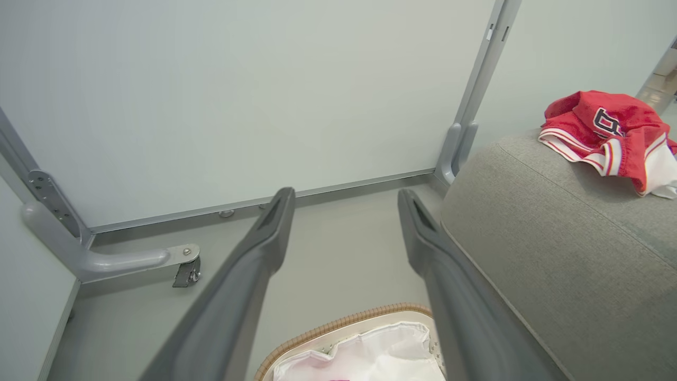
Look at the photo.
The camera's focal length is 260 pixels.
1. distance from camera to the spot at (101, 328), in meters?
0.466 m
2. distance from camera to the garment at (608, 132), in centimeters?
38.5 cm
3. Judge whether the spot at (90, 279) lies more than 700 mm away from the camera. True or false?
false
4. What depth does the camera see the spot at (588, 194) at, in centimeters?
36.1 cm
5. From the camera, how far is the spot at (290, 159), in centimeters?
63.8 cm
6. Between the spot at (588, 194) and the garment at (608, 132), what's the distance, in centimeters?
11.7 cm
